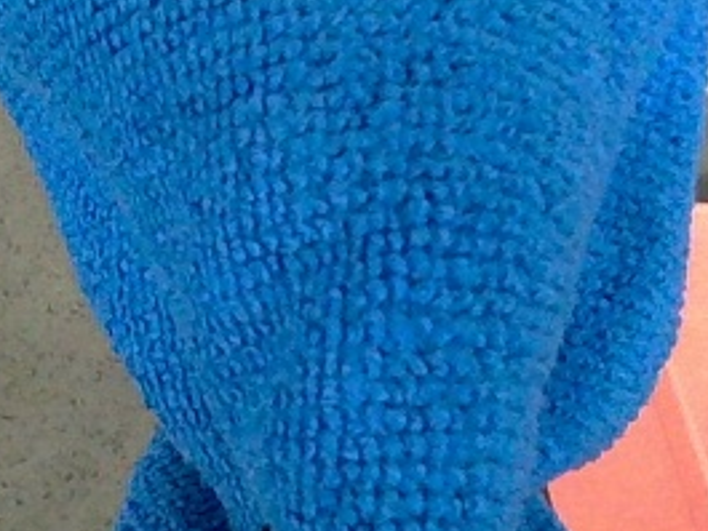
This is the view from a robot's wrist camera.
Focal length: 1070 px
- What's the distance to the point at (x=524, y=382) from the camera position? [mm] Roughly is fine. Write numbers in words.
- Seventy-three millimetres
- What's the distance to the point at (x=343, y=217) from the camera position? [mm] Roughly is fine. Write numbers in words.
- Seventy-five millimetres
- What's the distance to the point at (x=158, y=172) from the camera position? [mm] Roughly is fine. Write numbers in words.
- Eighty-six millimetres
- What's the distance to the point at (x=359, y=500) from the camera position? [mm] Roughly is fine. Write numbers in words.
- Seventy millimetres
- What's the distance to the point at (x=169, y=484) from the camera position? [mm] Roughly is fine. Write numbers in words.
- One hundred fifteen millimetres
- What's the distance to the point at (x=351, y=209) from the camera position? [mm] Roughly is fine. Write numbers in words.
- Seventy-five millimetres
